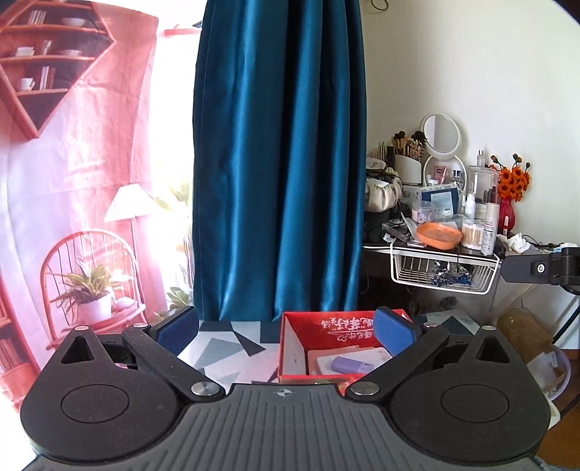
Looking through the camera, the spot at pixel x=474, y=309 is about 1145 mm away.
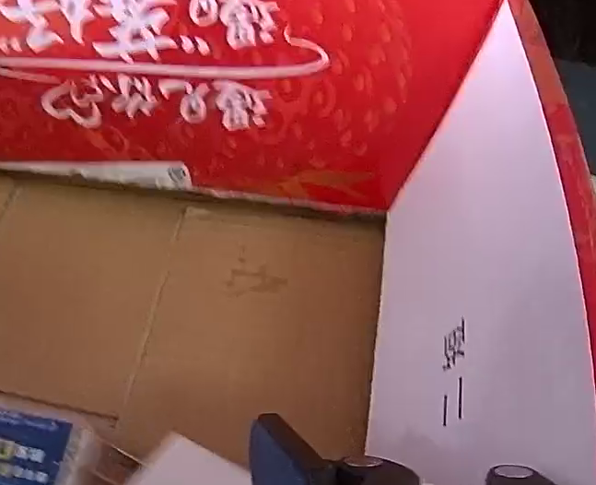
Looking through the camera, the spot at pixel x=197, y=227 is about 281 mm away.
